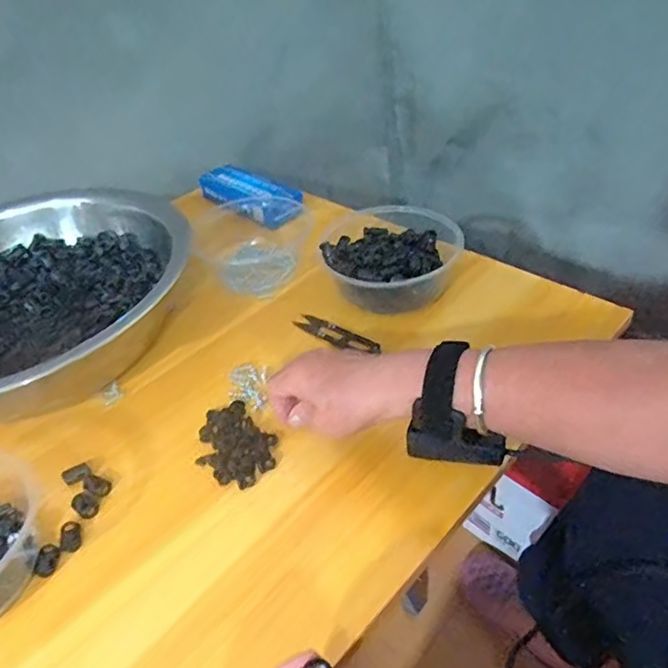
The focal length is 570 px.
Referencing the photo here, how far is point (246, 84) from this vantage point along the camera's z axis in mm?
856

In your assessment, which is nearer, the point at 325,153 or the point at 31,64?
the point at 31,64

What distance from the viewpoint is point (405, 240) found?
58.9cm

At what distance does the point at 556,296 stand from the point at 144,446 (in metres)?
0.417

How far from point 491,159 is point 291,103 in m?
0.330

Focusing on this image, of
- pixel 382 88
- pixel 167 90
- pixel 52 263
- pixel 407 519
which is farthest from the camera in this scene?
pixel 382 88

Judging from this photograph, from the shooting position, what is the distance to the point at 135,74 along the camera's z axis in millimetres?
747

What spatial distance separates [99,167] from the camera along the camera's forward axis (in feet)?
2.463

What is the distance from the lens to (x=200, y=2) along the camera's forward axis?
76.7 centimetres

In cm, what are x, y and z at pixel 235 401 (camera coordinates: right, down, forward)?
(-8.4, 5.8, 49.3)

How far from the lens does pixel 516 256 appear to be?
1.054 metres

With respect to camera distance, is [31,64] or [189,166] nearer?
[31,64]

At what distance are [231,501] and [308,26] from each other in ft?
2.305

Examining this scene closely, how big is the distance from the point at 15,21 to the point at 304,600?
0.667 metres

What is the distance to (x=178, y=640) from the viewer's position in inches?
13.83

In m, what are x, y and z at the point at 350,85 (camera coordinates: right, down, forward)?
(0.027, -0.396, 0.912)

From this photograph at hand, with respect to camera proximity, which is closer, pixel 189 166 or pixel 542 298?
pixel 542 298

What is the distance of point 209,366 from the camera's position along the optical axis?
1.760 ft

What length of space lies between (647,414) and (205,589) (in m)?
0.286

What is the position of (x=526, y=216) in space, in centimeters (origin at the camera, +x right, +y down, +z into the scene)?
(32.4, -19.8, 96.7)

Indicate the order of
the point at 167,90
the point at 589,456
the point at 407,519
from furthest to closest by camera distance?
1. the point at 167,90
2. the point at 407,519
3. the point at 589,456

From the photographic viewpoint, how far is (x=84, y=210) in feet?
1.982

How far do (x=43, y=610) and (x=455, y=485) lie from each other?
0.932 ft
